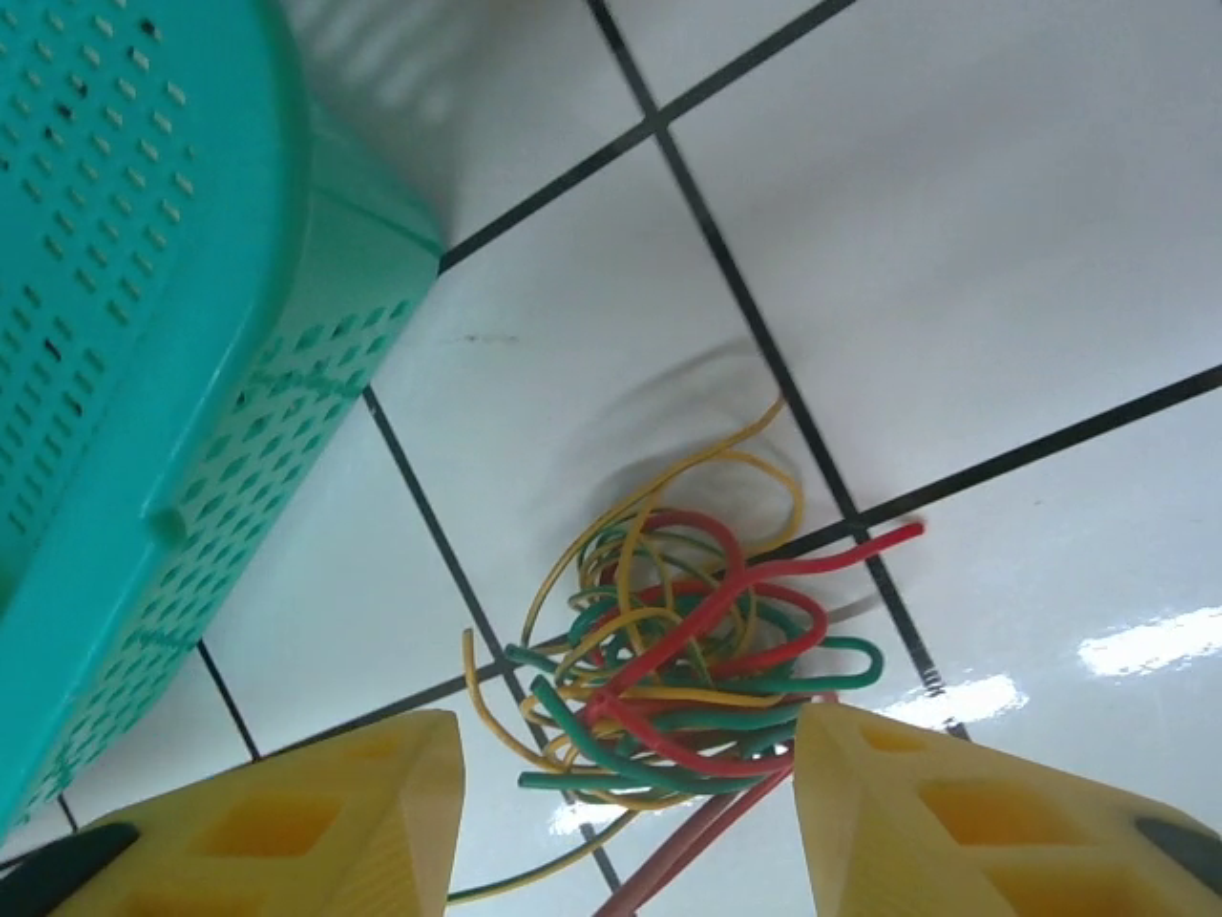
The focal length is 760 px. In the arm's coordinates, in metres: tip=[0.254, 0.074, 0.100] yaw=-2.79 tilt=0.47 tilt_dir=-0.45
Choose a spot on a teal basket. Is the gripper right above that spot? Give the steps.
Teal basket: pixel (214, 268)
Spot straight below the gripper: (715, 616)
Gap right in the picture ≈ -0.041 m
Gap up in the picture ≈ 0.058 m
Picture right, in the arm's axes = (cos(yaw), sin(yaw)) = (cos(-2.79), sin(-2.79)) = (-0.939, -0.344)
Picture up, in the arm's axes = (-sin(yaw), cos(yaw)) = (0.344, -0.939)
Move = gap right * picture right + gap up * picture up = -0.041 * (-0.939, -0.344) + 0.058 * (0.344, -0.939) = (0.058, -0.040) m
Target = tip + move = (0.254, 0.074) + (0.058, -0.040) = (0.312, 0.034) m
Length of the move = sqrt(0.058^2 + (-0.040)^2) = 0.070 m
Lined up (within 0.02 m)? 0.070 >= 0.02, so no
